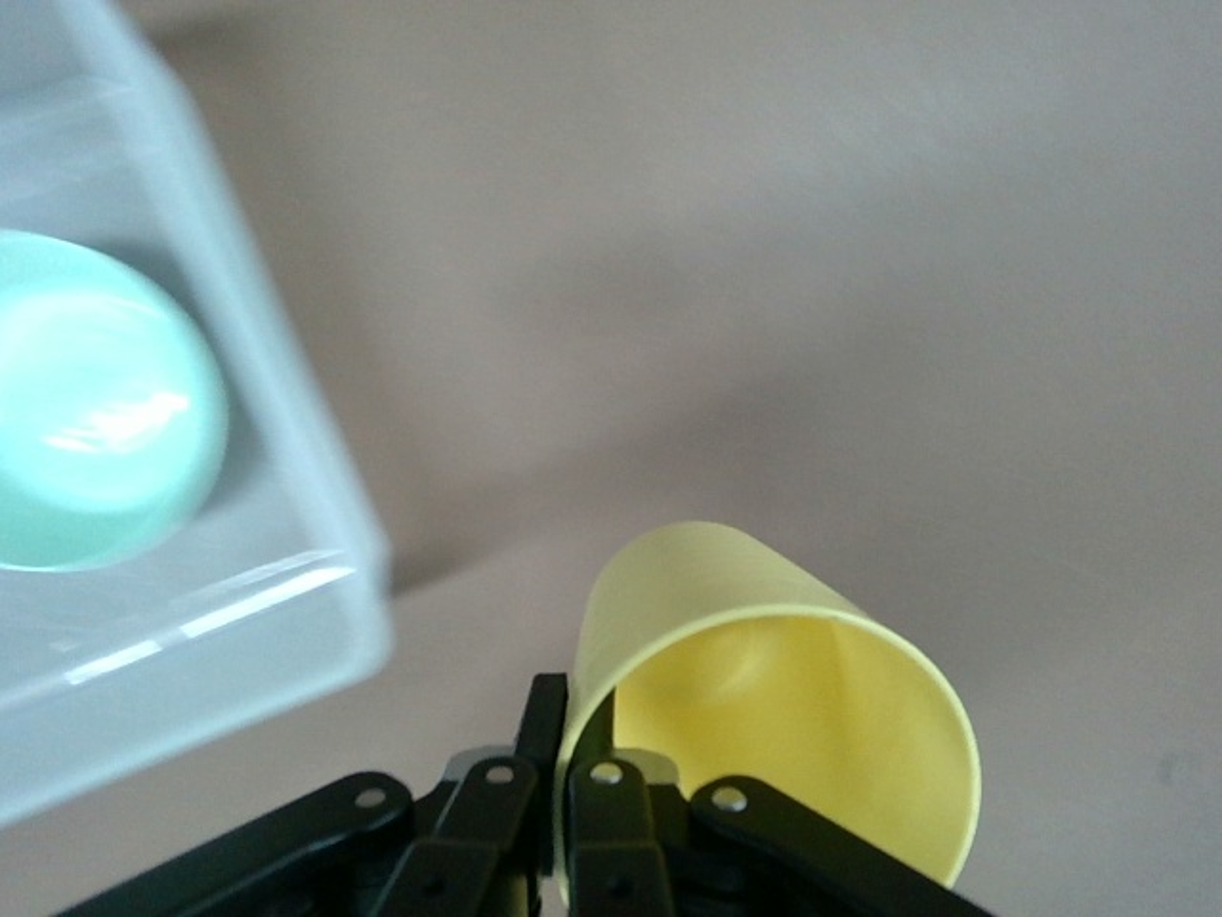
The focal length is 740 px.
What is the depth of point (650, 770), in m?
0.132
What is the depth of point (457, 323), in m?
0.324
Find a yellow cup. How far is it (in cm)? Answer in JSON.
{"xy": [739, 669], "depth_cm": 21.8}
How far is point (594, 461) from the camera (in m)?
0.346
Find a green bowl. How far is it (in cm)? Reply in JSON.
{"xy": [111, 390], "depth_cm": 30.3}
